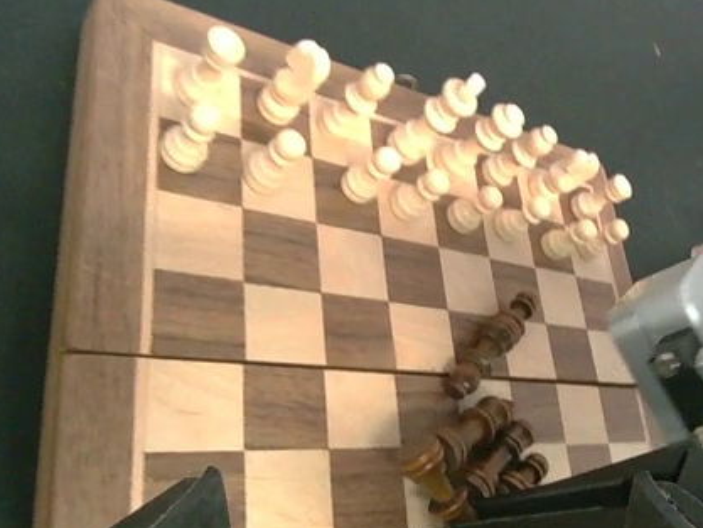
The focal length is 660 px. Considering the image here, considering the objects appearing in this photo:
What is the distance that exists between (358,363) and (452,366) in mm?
46

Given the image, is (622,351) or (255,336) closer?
(622,351)

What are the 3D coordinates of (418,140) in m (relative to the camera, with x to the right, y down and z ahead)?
(0.030, -0.054, 0.292)

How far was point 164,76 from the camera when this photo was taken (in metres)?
0.25

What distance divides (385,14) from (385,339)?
206mm

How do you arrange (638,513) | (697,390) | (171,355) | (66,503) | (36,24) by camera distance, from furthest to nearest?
(36,24) → (171,355) → (66,503) → (697,390) → (638,513)

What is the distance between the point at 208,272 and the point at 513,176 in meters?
0.17

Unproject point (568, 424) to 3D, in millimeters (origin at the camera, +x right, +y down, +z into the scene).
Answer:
(101, 74, 295)

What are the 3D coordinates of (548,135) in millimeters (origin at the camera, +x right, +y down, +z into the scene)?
(92, -60, 302)

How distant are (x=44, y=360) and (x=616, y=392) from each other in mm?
255

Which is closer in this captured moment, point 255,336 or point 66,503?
point 66,503

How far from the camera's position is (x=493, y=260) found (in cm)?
31.0

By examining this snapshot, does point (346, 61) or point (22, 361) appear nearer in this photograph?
point (22, 361)

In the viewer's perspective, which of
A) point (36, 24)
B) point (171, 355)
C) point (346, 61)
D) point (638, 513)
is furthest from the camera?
point (346, 61)

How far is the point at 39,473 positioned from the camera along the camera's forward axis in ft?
0.66

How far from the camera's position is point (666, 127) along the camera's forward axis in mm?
517

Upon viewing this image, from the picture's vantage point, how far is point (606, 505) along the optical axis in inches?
7.86

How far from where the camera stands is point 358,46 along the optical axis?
35.4 cm

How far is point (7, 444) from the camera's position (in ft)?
0.68

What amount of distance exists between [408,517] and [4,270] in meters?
0.16

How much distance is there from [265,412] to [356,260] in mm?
74

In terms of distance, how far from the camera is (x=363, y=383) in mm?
246

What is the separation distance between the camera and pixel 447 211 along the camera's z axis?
304 mm
